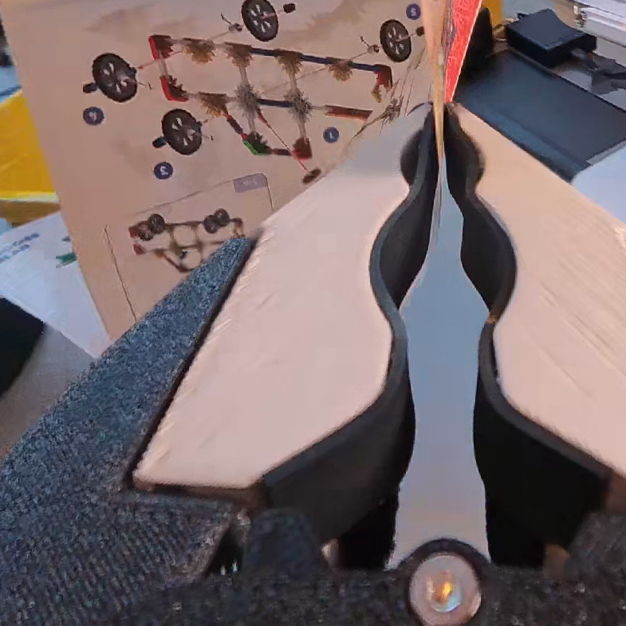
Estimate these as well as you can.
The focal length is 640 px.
Give me the depth of point [487, 538]. I need it in cm. Leave out the unit.
37.4

I want to know how far point [115, 520] is from the camera. I need it in cm. Leave out the unit.
7.1

What's the distance to point [294, 401] from the camera position? I need it in cm. Leave out the unit.
7.7

Check which of point [35, 362] and point [265, 147] is farther from the camera.
point [35, 362]

How far does point [175, 273] lie from the point of view of this shot? I need it in cm. Leave out the unit.
16.5

What's the distance from my viewpoint to point [63, 577]? I need it in cm. Leave out the unit.
6.8

